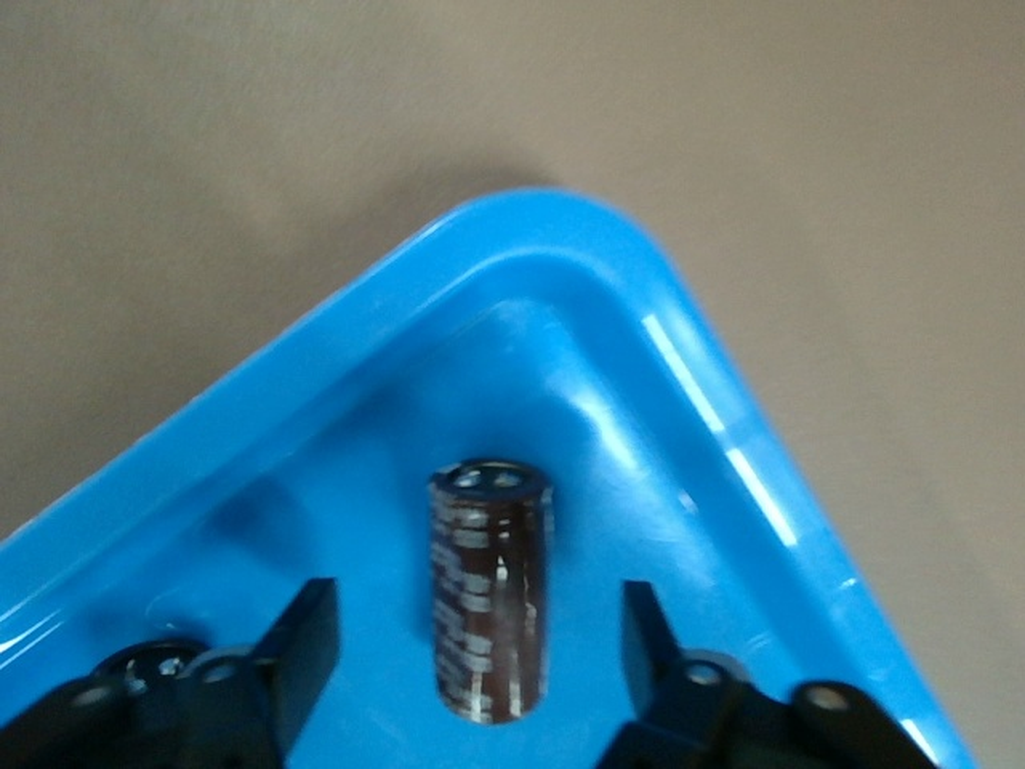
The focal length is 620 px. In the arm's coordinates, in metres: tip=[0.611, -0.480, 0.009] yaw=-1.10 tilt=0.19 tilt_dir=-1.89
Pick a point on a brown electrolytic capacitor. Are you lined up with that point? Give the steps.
Brown electrolytic capacitor: pixel (490, 595)
Where the gripper would land: (478, 626)
Error right in the image ≈ 0.002 m
Error up in the image ≈ 0.018 m
Image right, in the arm's axes = (cos(yaw), sin(yaw)) = (cos(-1.10), sin(-1.10)) = (0.454, -0.891)
Image up, in the arm's axes = (-sin(yaw), cos(yaw)) = (0.891, 0.454)
Move = error right · image right + error up · image up = 0.002 · (0.454, -0.891) + 0.018 · (0.891, 0.454) = (0.017, 0.006) m
Target = tip + move = (0.611, -0.480) + (0.017, 0.006) = (0.628, -0.474) m
Distance to move = √(0.017² + 0.006²) = 0.018 m
Lined up (within 0.02 m)? 0.018 < 0.02, so yes
